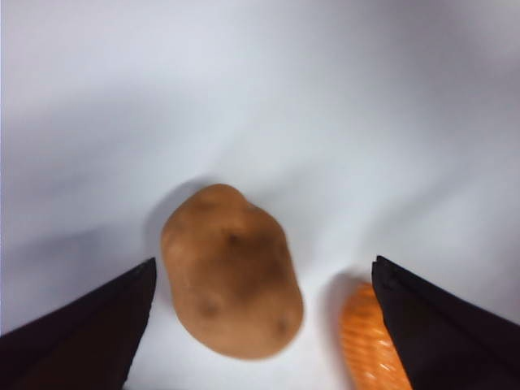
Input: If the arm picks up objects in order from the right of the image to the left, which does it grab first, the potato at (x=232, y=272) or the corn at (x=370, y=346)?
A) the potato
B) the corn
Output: B
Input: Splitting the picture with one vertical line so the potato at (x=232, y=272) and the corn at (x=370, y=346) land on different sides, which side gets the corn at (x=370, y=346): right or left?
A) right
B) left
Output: A
